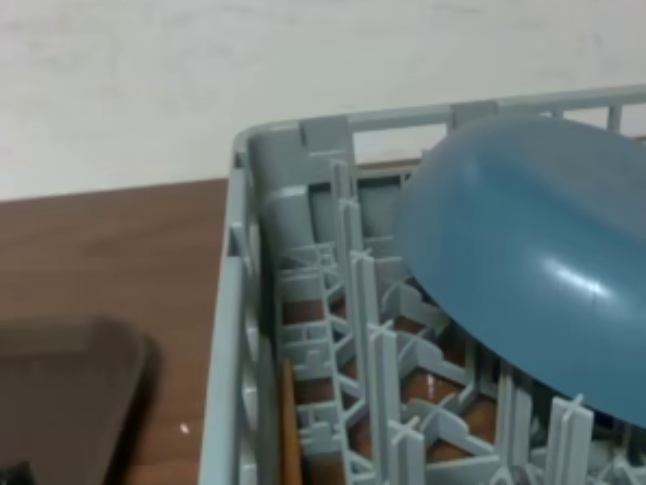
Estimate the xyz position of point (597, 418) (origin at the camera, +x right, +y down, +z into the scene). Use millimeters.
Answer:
(122, 78, 302)

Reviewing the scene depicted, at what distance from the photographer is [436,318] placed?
38.9 centimetres

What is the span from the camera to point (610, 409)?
22.7 cm

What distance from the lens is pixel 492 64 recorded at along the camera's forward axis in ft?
1.911

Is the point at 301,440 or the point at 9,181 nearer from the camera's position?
the point at 301,440

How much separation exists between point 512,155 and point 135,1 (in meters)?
0.362

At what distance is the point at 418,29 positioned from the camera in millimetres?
566

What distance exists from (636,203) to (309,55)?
1.153 ft

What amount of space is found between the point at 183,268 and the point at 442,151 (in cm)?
23.4

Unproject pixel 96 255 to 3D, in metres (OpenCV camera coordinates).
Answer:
(-0.160, 0.010, 0.515)

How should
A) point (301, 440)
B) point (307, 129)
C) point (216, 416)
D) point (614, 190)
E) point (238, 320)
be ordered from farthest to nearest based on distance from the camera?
1. point (307, 129)
2. point (301, 440)
3. point (614, 190)
4. point (238, 320)
5. point (216, 416)

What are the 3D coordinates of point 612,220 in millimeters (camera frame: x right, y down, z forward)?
(108, -8, 256)

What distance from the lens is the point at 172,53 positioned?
56.5 centimetres

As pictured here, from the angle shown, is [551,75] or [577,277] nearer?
[577,277]

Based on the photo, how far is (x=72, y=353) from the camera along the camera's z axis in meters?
0.410

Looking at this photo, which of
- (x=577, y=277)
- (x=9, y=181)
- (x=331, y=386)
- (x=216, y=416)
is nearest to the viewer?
(x=216, y=416)

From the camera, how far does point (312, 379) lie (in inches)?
14.06

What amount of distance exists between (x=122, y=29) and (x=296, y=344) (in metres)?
0.315

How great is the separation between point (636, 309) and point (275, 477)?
0.143 metres

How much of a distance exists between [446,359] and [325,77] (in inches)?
11.67

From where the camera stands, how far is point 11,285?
0.489 m

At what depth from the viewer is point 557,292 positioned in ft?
0.769

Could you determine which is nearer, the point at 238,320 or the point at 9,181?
the point at 238,320
